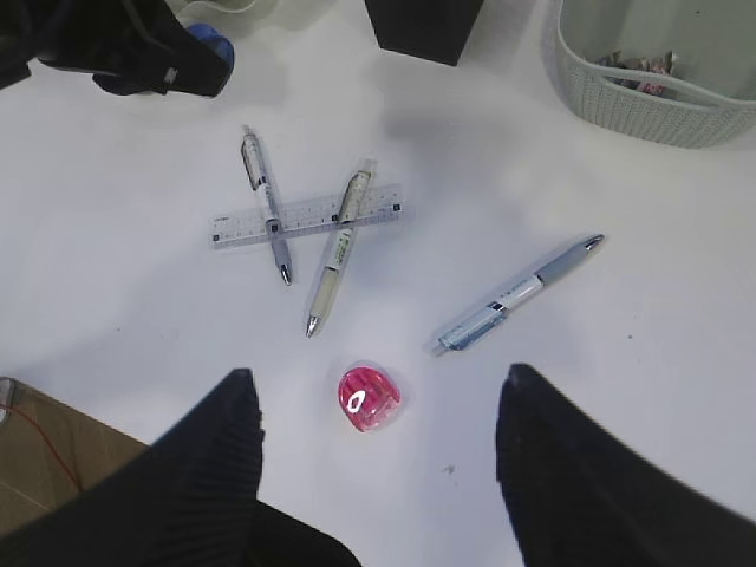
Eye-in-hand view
Estimate the true distance between the pink sharpener near column 369, row 396 and the ruler near column 315, row 215.

15.0 cm

How about the pink sharpener, does it exceed 2 cm across? True or false?

True

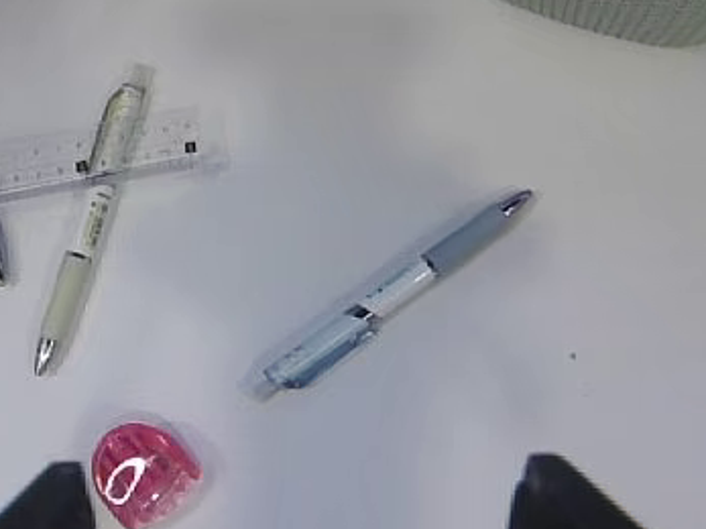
Estimate the true distance between the blue-grey pen near column 330, row 344 and the pink sharpener near column 145, row 473.

9.2 cm

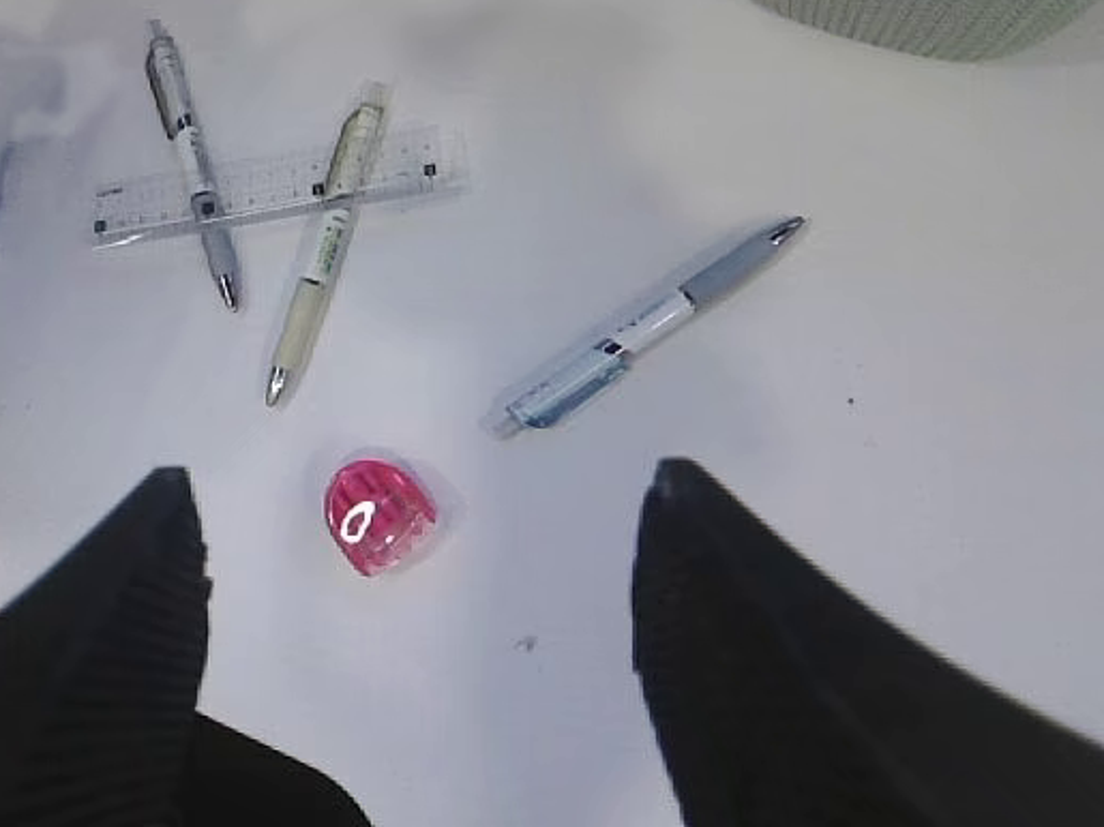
Estimate the true distance between the ruler near column 414, row 168 and the pink sharpener near column 378, row 510.

14.6 cm

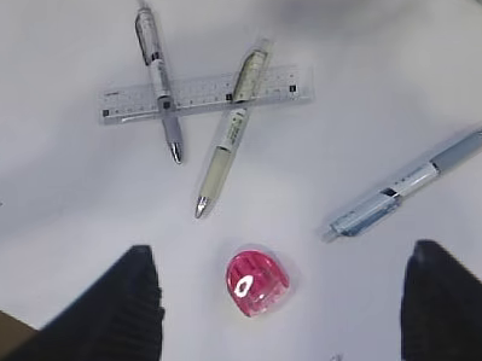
Estimate the true distance between the ruler near column 286, row 85 and the pink sharpener near column 257, row 281.

14.9 cm

